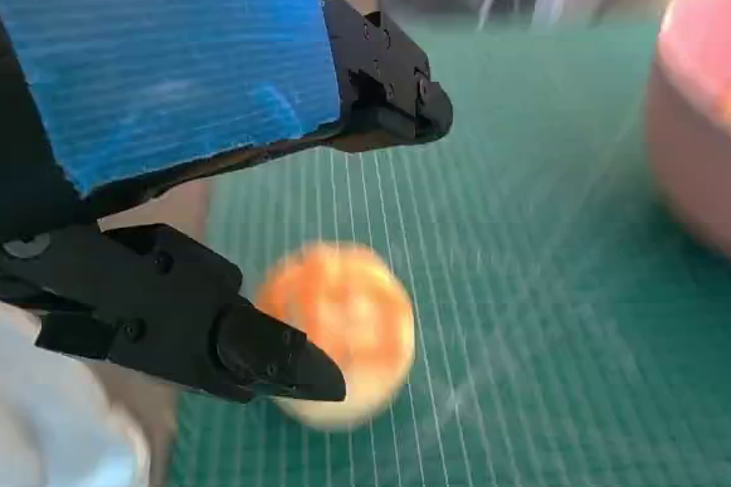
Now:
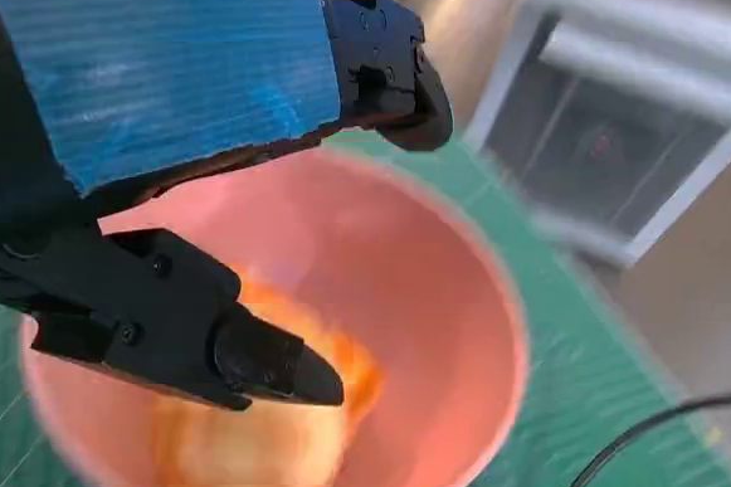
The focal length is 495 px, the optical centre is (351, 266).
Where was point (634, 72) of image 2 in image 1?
out of view
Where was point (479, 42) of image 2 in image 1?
out of view
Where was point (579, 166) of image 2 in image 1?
out of view
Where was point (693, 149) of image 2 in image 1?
out of view
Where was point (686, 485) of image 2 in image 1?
out of view
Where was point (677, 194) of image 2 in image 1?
out of view
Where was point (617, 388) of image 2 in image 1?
out of view
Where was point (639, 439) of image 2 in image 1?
out of view
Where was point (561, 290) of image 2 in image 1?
out of view
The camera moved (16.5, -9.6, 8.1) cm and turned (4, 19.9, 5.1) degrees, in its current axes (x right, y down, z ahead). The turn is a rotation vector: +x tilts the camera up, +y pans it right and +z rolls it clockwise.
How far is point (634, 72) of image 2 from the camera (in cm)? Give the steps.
Match in image 1: out of view, so can't triangulate
Depth ~ 83.2 cm
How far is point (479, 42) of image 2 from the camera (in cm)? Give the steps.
Match in image 1: out of view, so can't triangulate
Depth ~ 190.9 cm
